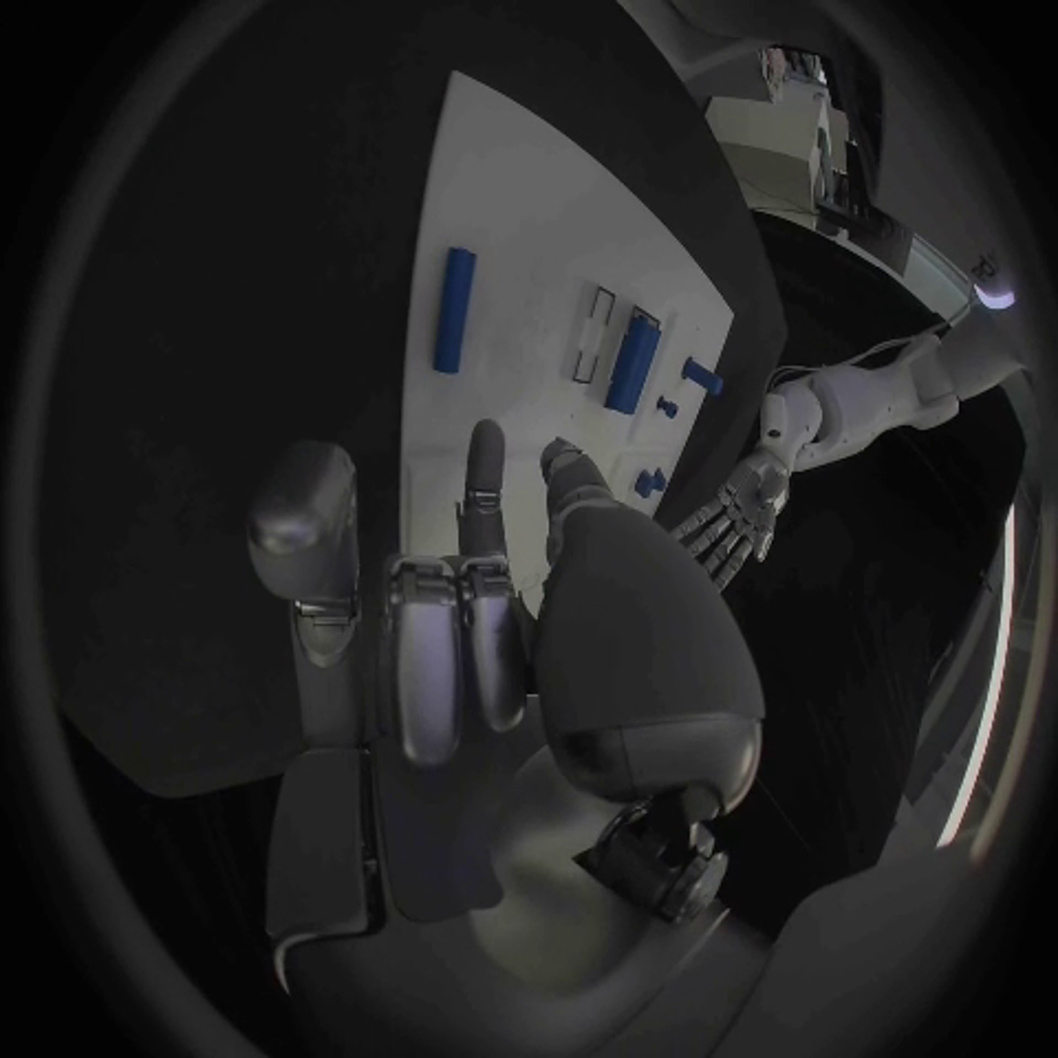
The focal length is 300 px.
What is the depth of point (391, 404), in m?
0.149
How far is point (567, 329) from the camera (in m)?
0.186
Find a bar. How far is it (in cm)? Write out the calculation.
Location: (457, 305)
Endpoints: (443, 373), (463, 247)
Apparent size = √((463 - 443)² + (373 - 247)²) = 128 px
Physical size ≈ 5.1 cm
Depth = focal length × physical size / apparent size = 300 × 5.1 / 128 = 12.0 cm
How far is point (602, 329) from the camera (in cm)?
18.9
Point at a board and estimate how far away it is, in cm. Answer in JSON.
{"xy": [530, 221], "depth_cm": 13.4}
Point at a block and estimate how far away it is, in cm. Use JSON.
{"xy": [633, 360], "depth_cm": 20.0}
